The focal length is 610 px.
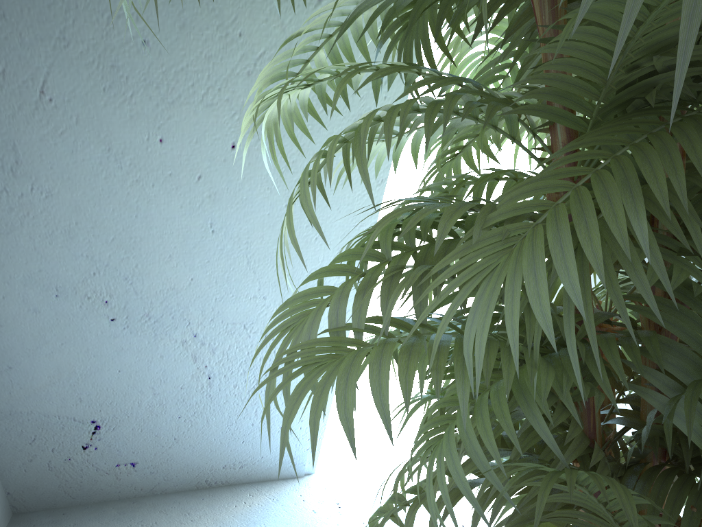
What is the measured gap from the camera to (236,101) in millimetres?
1357

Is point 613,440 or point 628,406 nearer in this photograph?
point 613,440

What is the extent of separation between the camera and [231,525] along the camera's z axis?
83.0 inches

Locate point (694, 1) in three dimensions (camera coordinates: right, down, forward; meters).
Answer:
(0.13, -0.10, 0.22)

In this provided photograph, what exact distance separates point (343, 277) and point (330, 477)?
1.08 meters

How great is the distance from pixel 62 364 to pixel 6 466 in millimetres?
538

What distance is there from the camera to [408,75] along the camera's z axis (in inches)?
28.7

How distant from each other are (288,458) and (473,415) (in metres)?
1.86

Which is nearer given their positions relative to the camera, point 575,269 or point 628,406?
point 575,269

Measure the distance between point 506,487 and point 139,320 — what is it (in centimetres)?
145

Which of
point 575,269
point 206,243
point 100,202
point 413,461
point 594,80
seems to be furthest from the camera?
point 206,243

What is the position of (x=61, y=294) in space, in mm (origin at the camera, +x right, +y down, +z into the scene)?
(-759, 80, 1594)

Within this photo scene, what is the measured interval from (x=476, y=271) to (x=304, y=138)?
42.7 inches

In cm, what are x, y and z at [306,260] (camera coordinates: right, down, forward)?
(-13, -1, 172)

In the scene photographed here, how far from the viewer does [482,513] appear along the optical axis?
19.1 inches

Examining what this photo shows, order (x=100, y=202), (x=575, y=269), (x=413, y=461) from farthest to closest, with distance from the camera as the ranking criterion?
1. (x=100, y=202)
2. (x=413, y=461)
3. (x=575, y=269)

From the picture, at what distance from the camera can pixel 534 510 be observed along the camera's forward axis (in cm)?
65

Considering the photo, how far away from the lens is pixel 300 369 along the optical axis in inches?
18.6

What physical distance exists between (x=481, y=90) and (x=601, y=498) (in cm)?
42

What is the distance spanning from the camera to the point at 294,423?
224cm

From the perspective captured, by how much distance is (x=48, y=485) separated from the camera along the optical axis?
2131 mm

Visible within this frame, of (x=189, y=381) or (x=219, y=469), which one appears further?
(x=219, y=469)

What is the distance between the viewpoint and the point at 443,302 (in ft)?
1.99
